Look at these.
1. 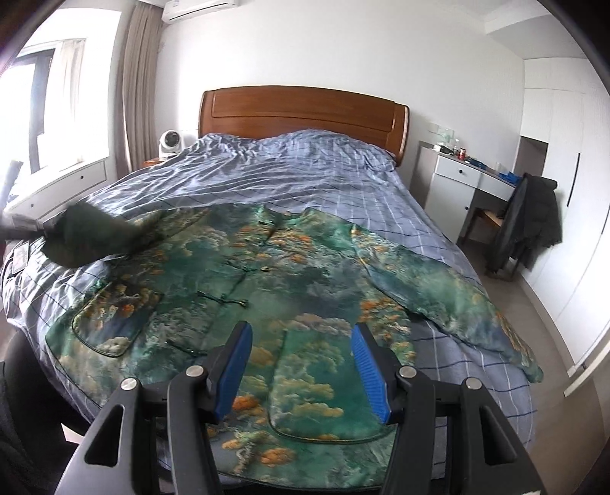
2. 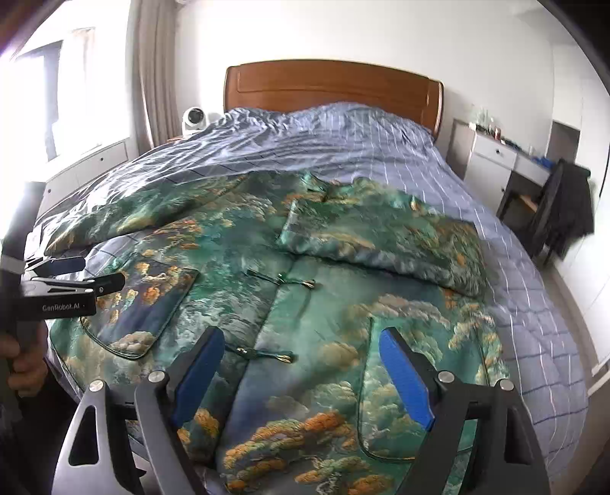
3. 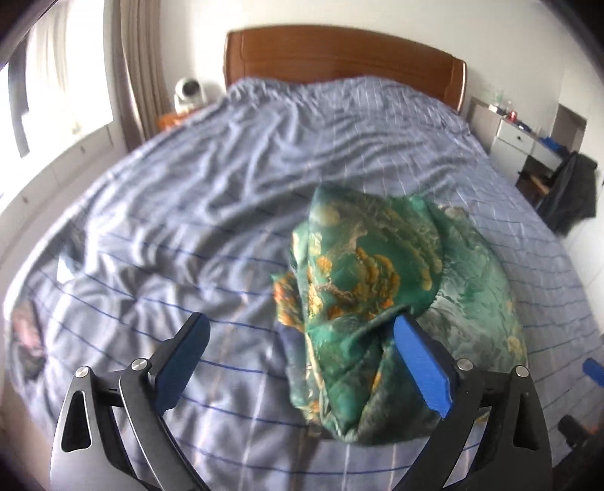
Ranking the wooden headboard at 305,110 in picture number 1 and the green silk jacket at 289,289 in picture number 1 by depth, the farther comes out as the wooden headboard.
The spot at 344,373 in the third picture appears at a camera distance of 101 mm.
